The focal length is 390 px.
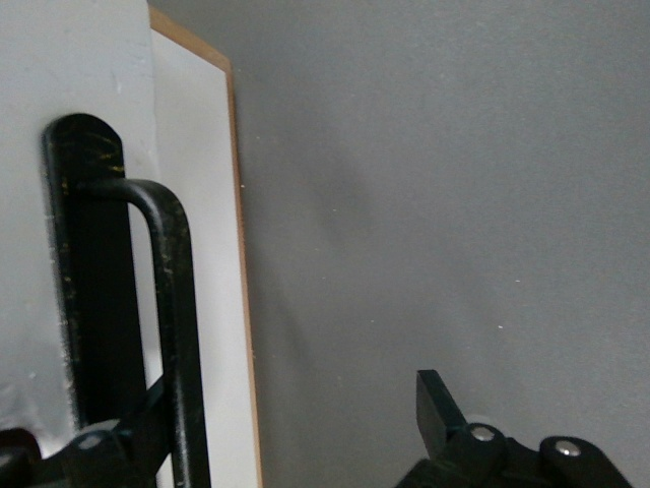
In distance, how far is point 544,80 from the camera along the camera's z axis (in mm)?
230

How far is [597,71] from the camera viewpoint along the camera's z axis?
22.3 centimetres

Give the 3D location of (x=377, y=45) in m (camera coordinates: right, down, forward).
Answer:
(0.031, -0.130, 0.251)

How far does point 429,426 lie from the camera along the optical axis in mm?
133

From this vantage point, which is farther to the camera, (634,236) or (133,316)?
(634,236)

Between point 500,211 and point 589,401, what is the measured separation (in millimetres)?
133

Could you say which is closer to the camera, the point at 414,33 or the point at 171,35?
the point at 171,35

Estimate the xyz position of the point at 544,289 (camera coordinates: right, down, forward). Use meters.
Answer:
(0.136, 0.026, 0.246)

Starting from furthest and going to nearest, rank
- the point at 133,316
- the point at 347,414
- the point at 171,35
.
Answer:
the point at 347,414, the point at 171,35, the point at 133,316

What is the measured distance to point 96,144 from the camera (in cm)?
13.7

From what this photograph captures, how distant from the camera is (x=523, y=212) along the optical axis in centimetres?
24.3

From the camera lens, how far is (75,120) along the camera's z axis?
13.1 centimetres

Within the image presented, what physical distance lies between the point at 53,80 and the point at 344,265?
192 mm

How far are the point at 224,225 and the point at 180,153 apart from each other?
62 mm

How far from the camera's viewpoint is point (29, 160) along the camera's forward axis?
0.12 m

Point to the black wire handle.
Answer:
(161, 324)

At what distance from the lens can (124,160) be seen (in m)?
0.15

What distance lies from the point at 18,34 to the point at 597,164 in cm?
27.6
